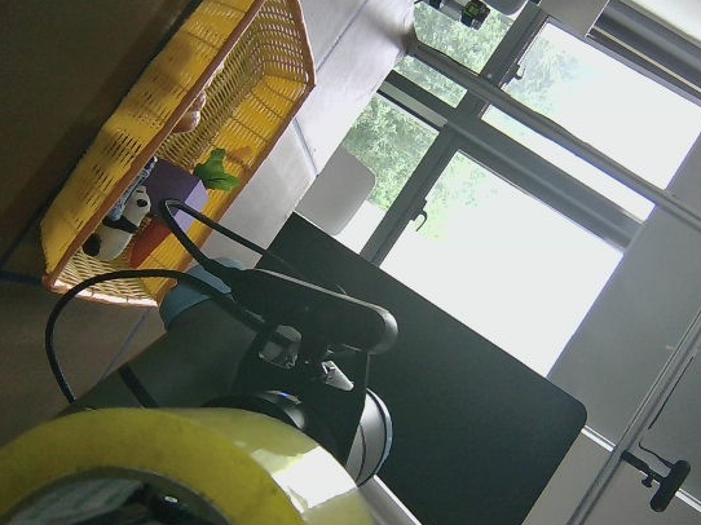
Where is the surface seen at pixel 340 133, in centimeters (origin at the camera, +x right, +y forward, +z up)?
(-2.2, 140.2, 29.7)

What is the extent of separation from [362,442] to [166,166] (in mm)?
471

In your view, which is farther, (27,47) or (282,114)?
(282,114)

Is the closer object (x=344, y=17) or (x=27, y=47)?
(x=27, y=47)

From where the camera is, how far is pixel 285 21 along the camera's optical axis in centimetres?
72.5

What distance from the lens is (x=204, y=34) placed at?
614mm

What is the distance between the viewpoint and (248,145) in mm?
860

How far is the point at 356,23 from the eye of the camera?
1088 millimetres

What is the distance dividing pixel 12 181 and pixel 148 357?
237 millimetres

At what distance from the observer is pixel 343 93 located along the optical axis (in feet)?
4.117

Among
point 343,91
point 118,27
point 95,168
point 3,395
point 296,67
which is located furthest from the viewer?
point 343,91

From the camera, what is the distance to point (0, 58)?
1.530 ft

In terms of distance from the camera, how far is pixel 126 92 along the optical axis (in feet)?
2.042

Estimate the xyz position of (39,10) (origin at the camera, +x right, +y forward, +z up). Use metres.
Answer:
(-0.238, 0.472, 0.192)

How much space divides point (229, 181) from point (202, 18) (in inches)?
9.30

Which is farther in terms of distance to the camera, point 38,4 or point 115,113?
point 115,113

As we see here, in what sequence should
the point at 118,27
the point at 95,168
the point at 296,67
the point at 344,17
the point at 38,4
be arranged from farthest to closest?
the point at 344,17
the point at 296,67
the point at 95,168
the point at 118,27
the point at 38,4

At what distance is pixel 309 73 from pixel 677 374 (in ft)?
3.398

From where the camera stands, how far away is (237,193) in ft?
2.842

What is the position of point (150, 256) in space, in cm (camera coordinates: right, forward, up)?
(-26.9, 81.9, 0.8)

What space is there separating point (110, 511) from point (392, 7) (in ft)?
3.870

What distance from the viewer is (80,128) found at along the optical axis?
1.956 ft

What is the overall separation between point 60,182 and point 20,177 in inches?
2.21
